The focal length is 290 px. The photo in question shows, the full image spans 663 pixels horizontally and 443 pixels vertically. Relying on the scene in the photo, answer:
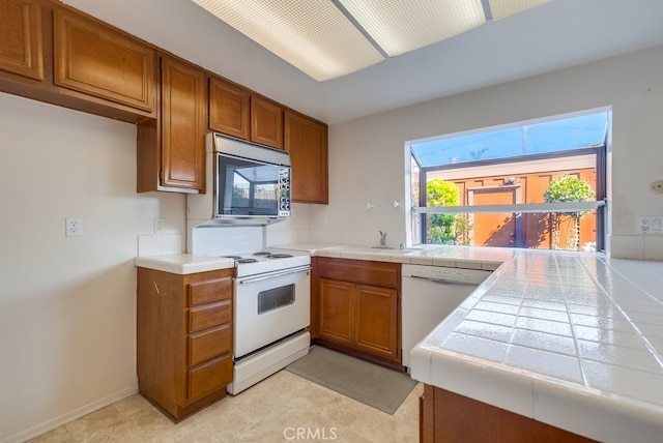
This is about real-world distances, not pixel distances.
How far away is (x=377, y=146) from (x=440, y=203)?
32.6 inches

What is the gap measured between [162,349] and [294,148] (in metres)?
1.92

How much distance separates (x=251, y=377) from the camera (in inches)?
78.3

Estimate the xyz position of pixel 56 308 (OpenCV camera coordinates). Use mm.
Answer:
(-1550, 493, 1655)

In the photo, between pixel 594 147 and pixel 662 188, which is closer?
pixel 662 188

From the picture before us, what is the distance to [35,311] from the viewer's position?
158 centimetres

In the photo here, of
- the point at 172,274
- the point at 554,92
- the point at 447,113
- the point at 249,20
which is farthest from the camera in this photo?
the point at 447,113

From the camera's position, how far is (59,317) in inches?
65.6

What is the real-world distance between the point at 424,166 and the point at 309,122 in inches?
48.6

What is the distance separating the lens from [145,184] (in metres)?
1.91

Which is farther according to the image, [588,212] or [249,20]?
[588,212]

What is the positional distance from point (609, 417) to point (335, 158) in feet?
9.82

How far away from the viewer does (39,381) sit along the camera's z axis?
1.60 m

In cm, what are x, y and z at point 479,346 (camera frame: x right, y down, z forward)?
(27, 23, 54)

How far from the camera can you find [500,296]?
0.90 meters

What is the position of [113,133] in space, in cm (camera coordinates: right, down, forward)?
(-140, -57, 188)

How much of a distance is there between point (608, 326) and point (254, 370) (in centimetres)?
193

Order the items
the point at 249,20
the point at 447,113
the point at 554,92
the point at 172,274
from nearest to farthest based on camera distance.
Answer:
the point at 249,20 → the point at 172,274 → the point at 554,92 → the point at 447,113

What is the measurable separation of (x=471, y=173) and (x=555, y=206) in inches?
27.0

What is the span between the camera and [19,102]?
1.53m

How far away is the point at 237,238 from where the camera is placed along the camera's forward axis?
2.53m

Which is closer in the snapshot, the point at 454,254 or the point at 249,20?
the point at 249,20

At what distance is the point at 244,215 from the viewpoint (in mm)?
2205
